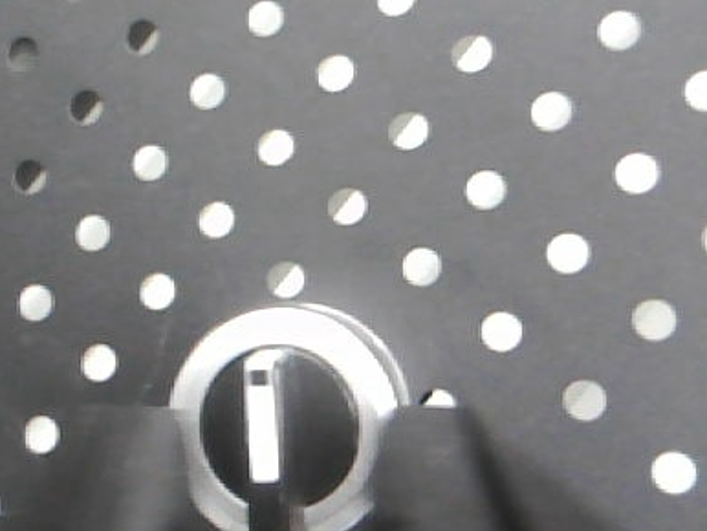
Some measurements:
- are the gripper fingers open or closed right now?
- The gripper is open, with a clear gap between its two dark fingers.
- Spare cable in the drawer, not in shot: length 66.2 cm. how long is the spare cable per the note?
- 66.2 cm
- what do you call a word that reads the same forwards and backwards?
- It's called a palindrome.
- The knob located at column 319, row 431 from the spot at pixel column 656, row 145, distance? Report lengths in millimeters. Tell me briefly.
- Around 68 mm.
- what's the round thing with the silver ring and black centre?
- It looks like a rotary selector knob with a pale bar-shaped handle.
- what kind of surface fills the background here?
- Grey perforated panel
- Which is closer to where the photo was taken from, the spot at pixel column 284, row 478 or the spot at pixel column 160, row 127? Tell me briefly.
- I'd say the spot at pixel column 284, row 478.
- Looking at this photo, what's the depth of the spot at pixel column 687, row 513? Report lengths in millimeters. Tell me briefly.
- That's 142 mm.
